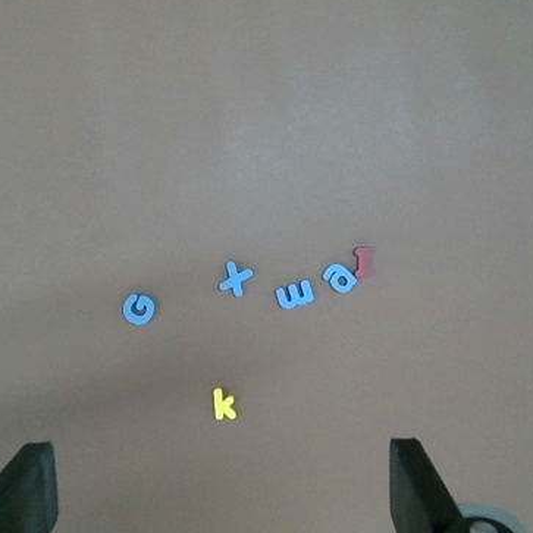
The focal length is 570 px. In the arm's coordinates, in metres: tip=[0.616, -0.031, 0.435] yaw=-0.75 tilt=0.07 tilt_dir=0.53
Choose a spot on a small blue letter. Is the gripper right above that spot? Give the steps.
Small blue letter: at (138, 309)
Spot straight below the gripper: (239, 278)
Offset right in the picture ≈ -0.106 m
Offset up in the picture ≈ -0.029 m
Picture right, in the arm's axes = (cos(yaw), sin(yaw)) = (cos(-0.75), sin(-0.75)) = (0.732, -0.682)
Picture up, in the arm's axes = (-sin(yaw), cos(yaw)) = (0.682, 0.732)
Move = offset right · picture right + offset up · picture up = -0.106 · (0.732, -0.682) + (-0.029) · (0.682, 0.732) = (-0.097, 0.051) m
Target = tip + move = (0.616, -0.031) + (-0.097, 0.051) = (0.519, 0.020) m
Length of the move = √((-0.097)² + 0.051²) = 0.110 m
Lined up (within 0.02 m)? 0.110 ≥ 0.02, so no
